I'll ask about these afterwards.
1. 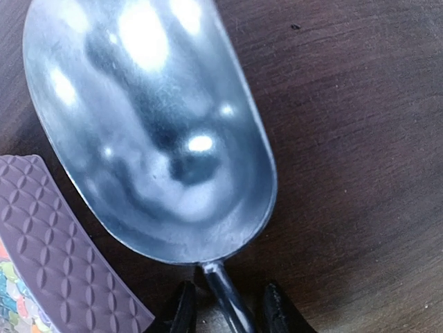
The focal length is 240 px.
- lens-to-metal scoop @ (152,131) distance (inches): 3.8
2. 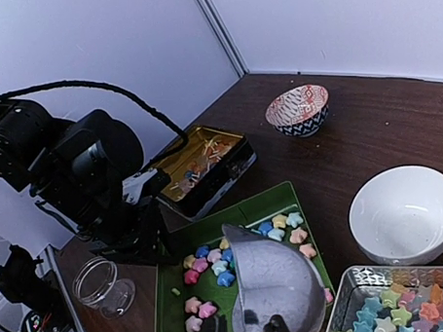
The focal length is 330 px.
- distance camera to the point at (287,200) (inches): 18.1
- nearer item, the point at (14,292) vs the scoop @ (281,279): scoop @ (281,279)
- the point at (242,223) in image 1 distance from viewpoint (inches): 3.4
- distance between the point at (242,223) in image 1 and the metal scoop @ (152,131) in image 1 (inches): 2.1
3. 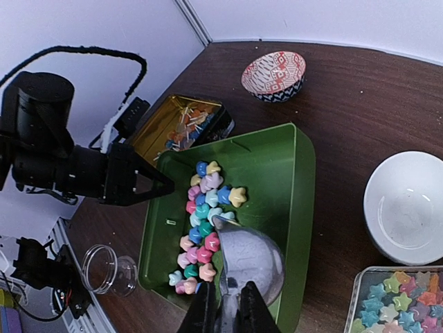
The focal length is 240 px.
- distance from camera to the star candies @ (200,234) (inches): 11.4
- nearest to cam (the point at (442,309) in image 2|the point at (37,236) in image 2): point at (442,309) in image 2
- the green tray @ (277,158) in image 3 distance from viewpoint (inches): 9.7
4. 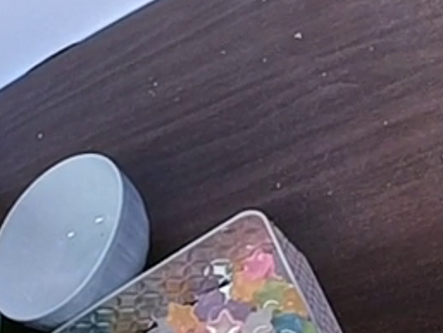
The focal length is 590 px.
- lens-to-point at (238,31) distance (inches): 19.1
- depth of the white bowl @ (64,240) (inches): 15.7
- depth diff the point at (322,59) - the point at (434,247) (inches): 4.9
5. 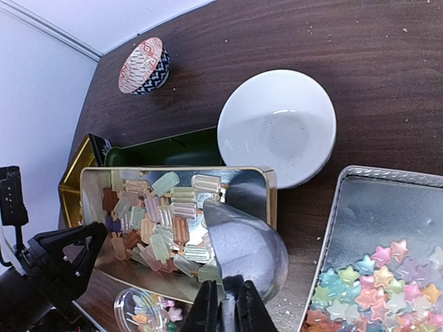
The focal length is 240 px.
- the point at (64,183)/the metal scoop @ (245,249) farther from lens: point at (64,183)
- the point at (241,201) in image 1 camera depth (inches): 3.5
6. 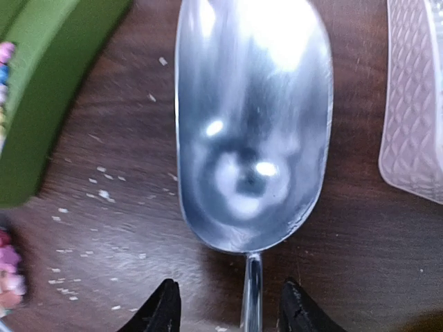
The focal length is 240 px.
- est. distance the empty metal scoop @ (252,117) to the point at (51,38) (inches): 5.0
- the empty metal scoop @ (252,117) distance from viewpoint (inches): 4.4
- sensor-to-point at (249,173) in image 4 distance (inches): 15.3
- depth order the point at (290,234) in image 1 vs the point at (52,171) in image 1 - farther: point at (52,171) in image 1
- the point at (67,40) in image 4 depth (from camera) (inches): 26.8
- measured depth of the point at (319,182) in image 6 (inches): 4.4
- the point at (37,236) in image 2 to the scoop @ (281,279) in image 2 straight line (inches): 30.7
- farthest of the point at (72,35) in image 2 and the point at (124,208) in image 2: point at (72,35) in image 2
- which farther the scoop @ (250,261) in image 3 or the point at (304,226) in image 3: point at (304,226) in image 3
